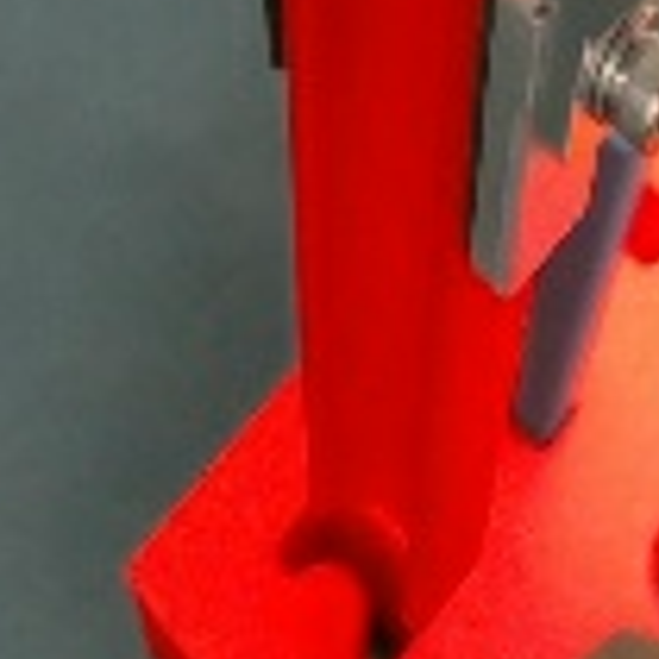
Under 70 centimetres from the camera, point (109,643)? yes
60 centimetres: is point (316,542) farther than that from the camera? no
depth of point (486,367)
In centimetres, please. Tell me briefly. I'd estimate 18.3 centimetres.
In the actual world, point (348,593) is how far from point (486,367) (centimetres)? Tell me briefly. It's about 10.0 centimetres.
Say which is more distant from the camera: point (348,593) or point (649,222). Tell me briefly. Point (649,222), by depth.
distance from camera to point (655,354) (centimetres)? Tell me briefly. 30.2 centimetres, roughly.
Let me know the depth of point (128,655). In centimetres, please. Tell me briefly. Roughly 31.1 centimetres from the viewpoint.
